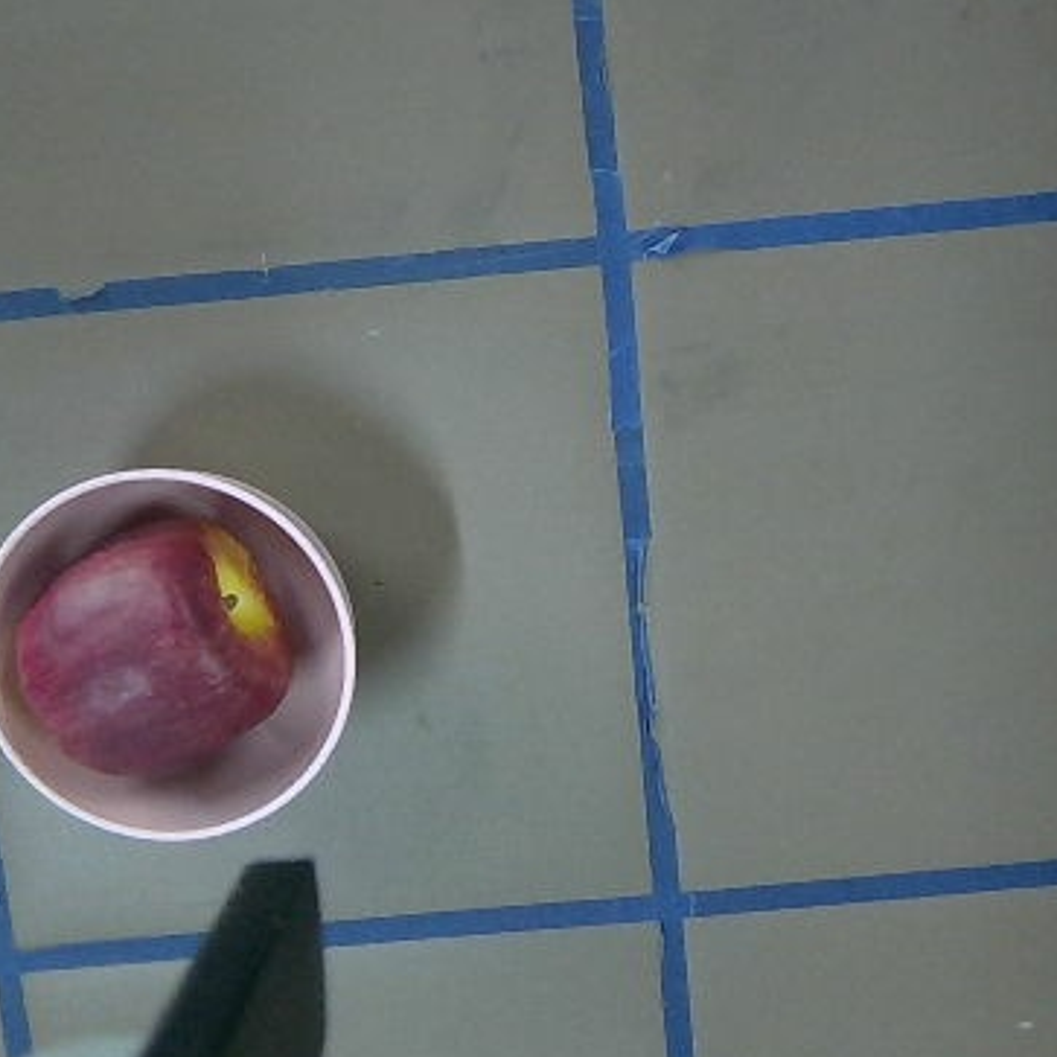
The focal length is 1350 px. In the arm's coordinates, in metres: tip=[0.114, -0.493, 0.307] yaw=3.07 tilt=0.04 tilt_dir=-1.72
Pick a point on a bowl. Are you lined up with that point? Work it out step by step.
Bowl: at (330, 720)
Where the gripper would land: (664, 508)
Offset right in the image ≈ -0.110 m
Offset up in the image ≈ -0.063 m
Image right, in the arm's axes = (cos(yaw), sin(yaw)) = (cos(3.07), sin(3.07)) = (-0.997, 0.072)
Image up, in the arm's axes = (-sin(yaw), cos(yaw)) = (-0.072, -0.997)
Move = offset right × image right + offset up × image up = -0.110 × (-0.997, 0.072) + (-0.063) × (-0.072, -0.997) = (0.114, 0.055) m
Goal = tip + move = (0.114, -0.493) + (0.114, 0.055) = (0.228, -0.438) m
Distance to move = √(0.114² + 0.055²) = 0.127 m
Lined up (within 0.02 m)? 0.127 ≥ 0.02, so no
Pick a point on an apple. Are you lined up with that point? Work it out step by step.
Apple: at (155, 650)
Where the gripper would land: (664, 508)
Offset right in the image ≈ -0.154 m
Offset up in the image ≈ -0.031 m
Image right, in the arm's axes = (cos(yaw), sin(yaw)) = (cos(3.07), sin(3.07)) = (-0.997, 0.072)
Image up, in the arm's axes = (-sin(yaw), cos(yaw)) = (-0.072, -0.997)
Move = offset right × image right + offset up × image up = -0.154 × (-0.997, 0.072) + (-0.031) × (-0.072, -0.997) = (0.156, 0.020) m
Goal = tip + move = (0.114, -0.493) + (0.156, 0.020) = (0.270, -0.473) m
Distance to move = √(0.156² + 0.020²) = 0.157 m
Lined up (within 0.02 m)? 0.157 ≥ 0.02, so no
